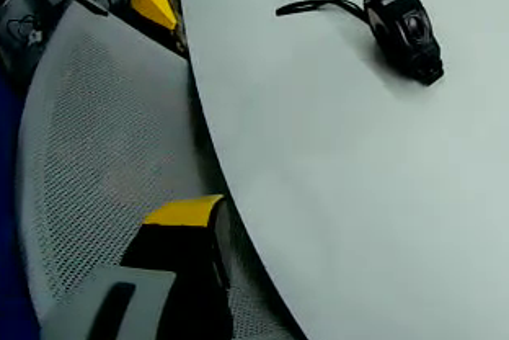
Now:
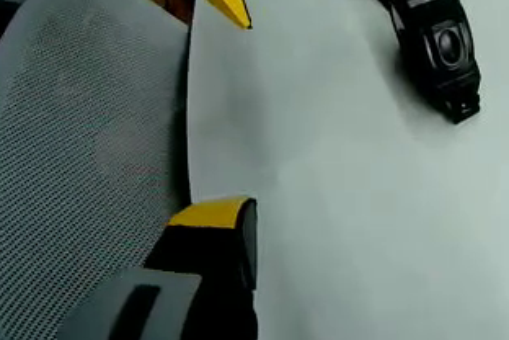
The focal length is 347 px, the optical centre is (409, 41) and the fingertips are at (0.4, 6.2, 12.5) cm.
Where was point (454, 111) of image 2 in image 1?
[425, 76]
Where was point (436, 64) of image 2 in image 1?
[408, 42]
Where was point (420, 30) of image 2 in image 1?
[393, 20]
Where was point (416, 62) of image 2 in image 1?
[392, 45]
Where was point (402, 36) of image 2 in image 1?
[377, 30]
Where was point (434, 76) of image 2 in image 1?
[408, 51]
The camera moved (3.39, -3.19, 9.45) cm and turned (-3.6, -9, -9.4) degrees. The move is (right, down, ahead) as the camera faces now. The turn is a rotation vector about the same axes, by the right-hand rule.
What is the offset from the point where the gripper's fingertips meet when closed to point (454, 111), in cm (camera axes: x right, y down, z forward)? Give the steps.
Same point in image 1: (425, 76)
Lens distortion: small
Without the rotation = (425, 76) rotated by (3.6, 9, 9.4) degrees = (476, 61)
Shift in y = 61 - 111 = -50 px
Pixels from centre = 61 - 41 = 20 px
Depth = (focal length × move down - pixels from centre × move ahead) / shift = (347 × (-3.19) - 20 × 9.45) / (-50) = (-1106.93 - 189) / (-50) = -1295.93 / (-50) = 25.9 cm
Right of the camera = (x - centre x) × depth / focal length = (454 - 409) × 25.9 / 347 = 3.4 cm
Down from the camera = (y - centre y) × depth / focal length = (111 - 41) × 25.9 / 347 = 5.2 cm
Offset = (right, down, depth) - fingertips = (3.4, 5.2, 25.9) - (0.4, 6.2, 12.5) = (3.0, -1.0, 13.4) cm
Between the fingers? no
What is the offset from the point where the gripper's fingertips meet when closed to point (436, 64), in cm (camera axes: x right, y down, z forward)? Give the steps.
Same point in image 1: (408, 42)
Lens distortion: small
Without the rotation = (408, 42) rotated by (3.6, 9, 9.4) degrees = (464, 24)
Shift in y = 24 - 64 = -40 px
Pixels from centre = 24 - 41 = -17 px
Depth = (focal length × move down - pixels from centre × move ahead) / shift = (347 × (-3.19) - (-17) × 9.45) / (-40) = (-1106.93 - (-160.65)) / (-40) = -946.28 / (-40) = 23.7 cm
Right of the camera = (x - centre x) × depth / focal length = (436 - 409) × 23.7 / 347 = 1.8 cm
Down from the camera = (y - centre y) × depth / focal length = (64 - 41) × 23.7 / 347 = 1.6 cm
Offset = (right, down, depth) - fingertips = (1.8, 1.6, 23.7) - (0.4, 6.2, 12.5) = (1.4, -4.6, 11.2) cm
Between the fingers? no
